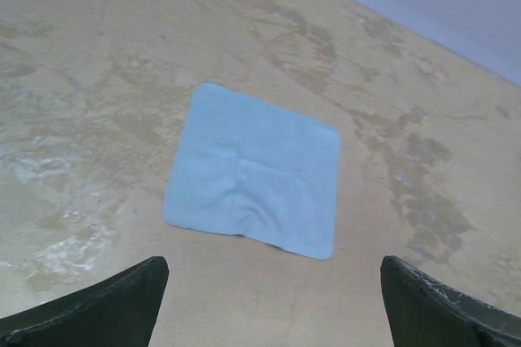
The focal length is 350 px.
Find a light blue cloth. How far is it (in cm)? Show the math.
Location: (254, 173)
Opposite edges: (177, 151), (336, 188)
Size in the image = sqrt((336 - 177)^2 + (188 - 151)^2) = 163 px
True size ≈ 13.8 cm
Distance = focal length * true size / size in the image = 350 * 13.8 / 163 = 29.6 cm
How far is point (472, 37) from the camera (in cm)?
49.3
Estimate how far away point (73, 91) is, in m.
0.258
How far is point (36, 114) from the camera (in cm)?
24.1
